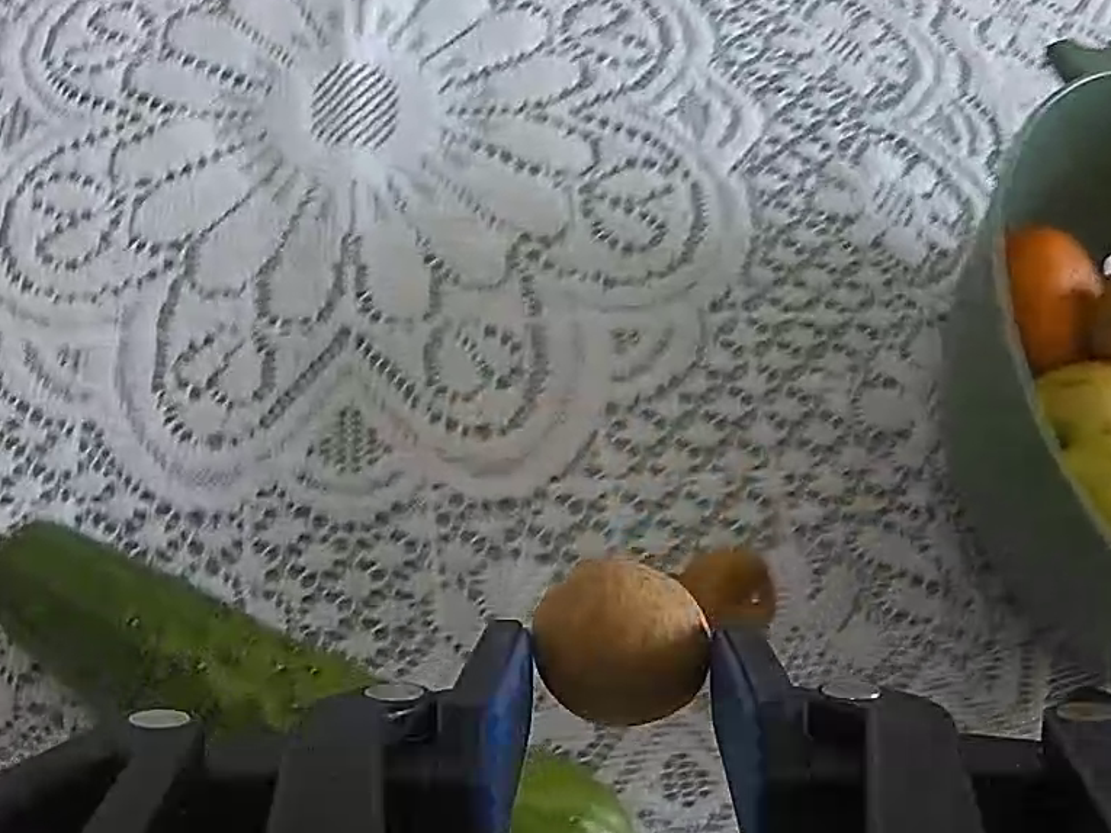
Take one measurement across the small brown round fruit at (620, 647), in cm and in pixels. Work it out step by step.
Physical span ≈ 2.4 cm
Edge pixels: (620, 559), (620, 726)
Apparent span = 726 - 559 = 167 px
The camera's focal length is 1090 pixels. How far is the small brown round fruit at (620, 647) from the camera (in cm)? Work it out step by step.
Depth = focal length · physical span / apparent span = 1090 · 2.4 / 167 = 15.7 cm
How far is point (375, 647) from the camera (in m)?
0.255
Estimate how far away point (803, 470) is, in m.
0.301
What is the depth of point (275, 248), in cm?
29.7
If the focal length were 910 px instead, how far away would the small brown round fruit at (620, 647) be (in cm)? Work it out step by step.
Depth = focal length · physical span / apparent span = 910 · 2.4 / 167 = 13.1 cm
